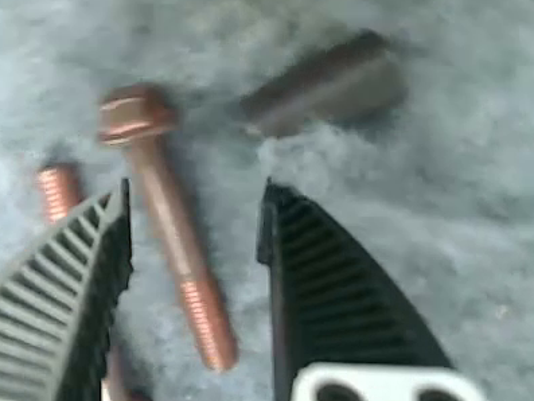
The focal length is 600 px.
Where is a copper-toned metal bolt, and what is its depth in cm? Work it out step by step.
Pixel: (137, 116)
Edge pixels: (127, 88), (192, 333)
Span in pixels = √((192 - 127)² + (333 - 88)²) = 253 px
Real span ≈ 6.3 cm
Depth = focal length · real span / span in pixels = 600 · 6.3 / 253 = 14.9 cm
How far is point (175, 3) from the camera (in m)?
0.139
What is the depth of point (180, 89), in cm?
14.3
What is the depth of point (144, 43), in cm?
14.1
